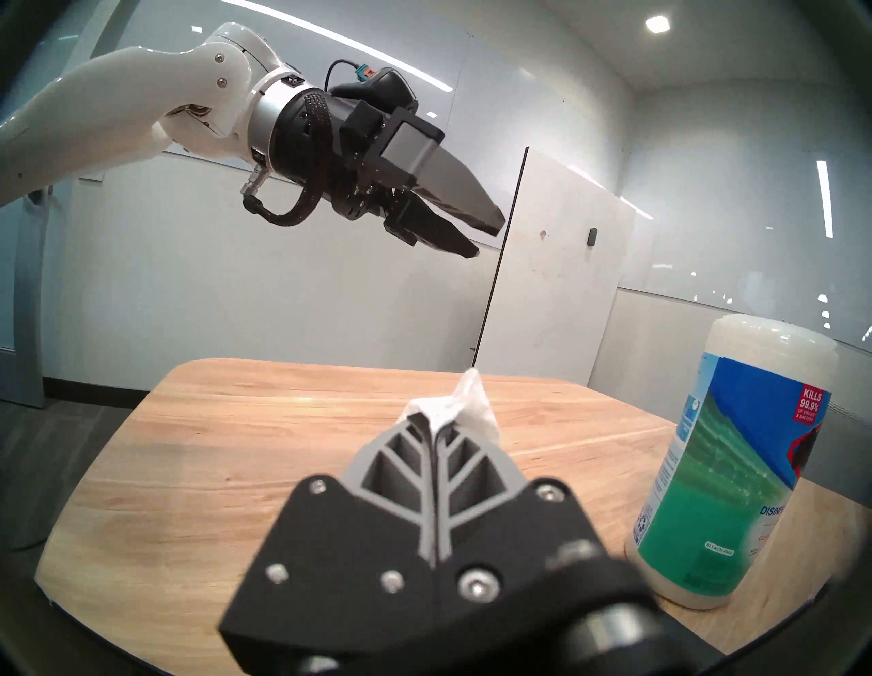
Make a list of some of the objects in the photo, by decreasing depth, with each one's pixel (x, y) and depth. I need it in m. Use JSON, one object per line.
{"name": "white board panel", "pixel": [560, 269], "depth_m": 2.179}
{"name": "white board panel", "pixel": [153, 267], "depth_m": 1.349}

